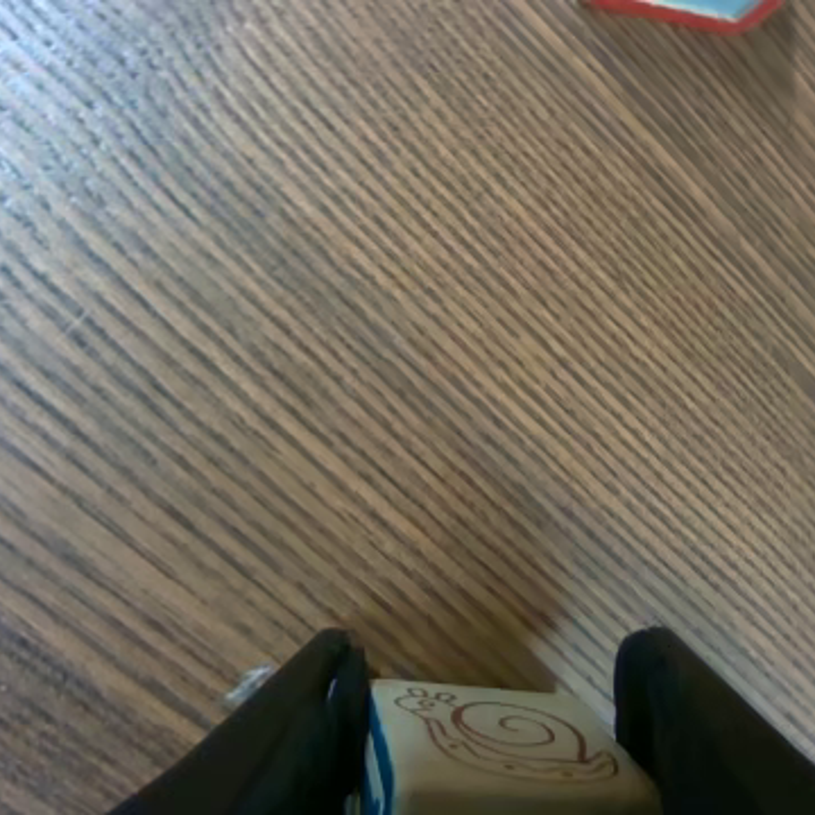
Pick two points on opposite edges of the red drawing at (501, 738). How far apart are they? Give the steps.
Real size ≈ 2.3 cm
Endpoints: (427, 725), (616, 759)
Size in the image = sqrt((616 - 427)^2 + (759 - 725)^2) = 192 px
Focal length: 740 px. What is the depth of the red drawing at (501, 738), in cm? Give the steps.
Distance = focal length * real size / size in the image = 740 * 2.3 / 192 = 8.9 cm
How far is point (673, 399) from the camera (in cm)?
11.8
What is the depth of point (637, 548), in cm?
11.5
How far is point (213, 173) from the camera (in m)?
0.097
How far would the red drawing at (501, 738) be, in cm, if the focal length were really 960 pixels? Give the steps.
Distance = focal length * real size / size in the image = 960 * 2.3 / 192 = 11.5 cm
